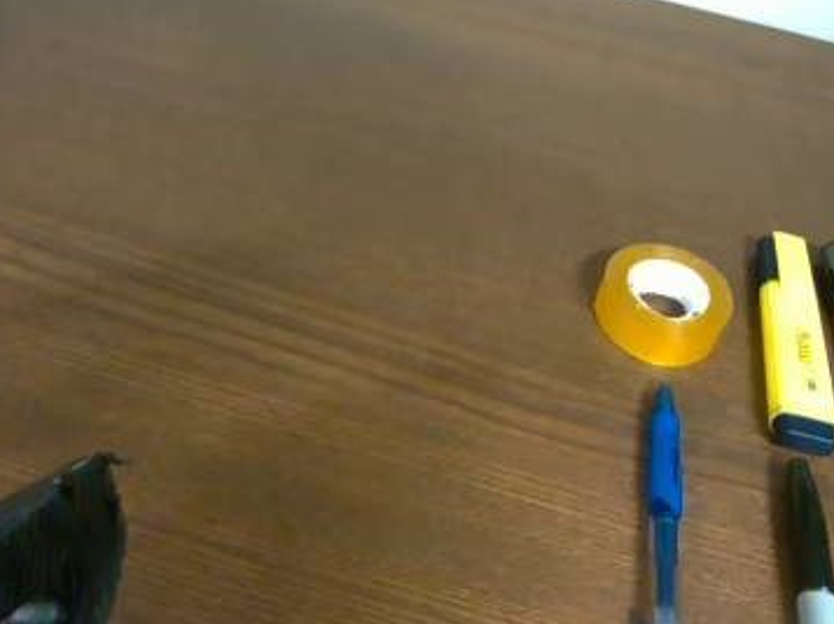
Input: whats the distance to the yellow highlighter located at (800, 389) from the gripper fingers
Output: Roughly 236 millimeters.
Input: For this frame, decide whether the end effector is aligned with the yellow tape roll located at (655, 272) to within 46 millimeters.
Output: no
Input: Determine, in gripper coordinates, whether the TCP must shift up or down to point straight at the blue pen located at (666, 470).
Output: To aim directly at the blue pen located at (666, 470), the end effector must shift, in its own frame, down.
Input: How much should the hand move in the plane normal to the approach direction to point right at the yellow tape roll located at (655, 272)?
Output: In the tool frame, pointing the fingers straight at the yellow tape roll located at (655, 272) calls for a shift of 68 millimeters to the right and 87 millimeters down.
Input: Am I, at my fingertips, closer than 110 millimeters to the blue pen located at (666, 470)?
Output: no
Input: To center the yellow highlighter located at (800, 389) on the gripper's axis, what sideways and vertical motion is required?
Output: Move the gripper 118 millimeters to the right and 112 millimeters down.
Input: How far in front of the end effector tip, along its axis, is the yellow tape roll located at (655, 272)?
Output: It's 220 millimeters.
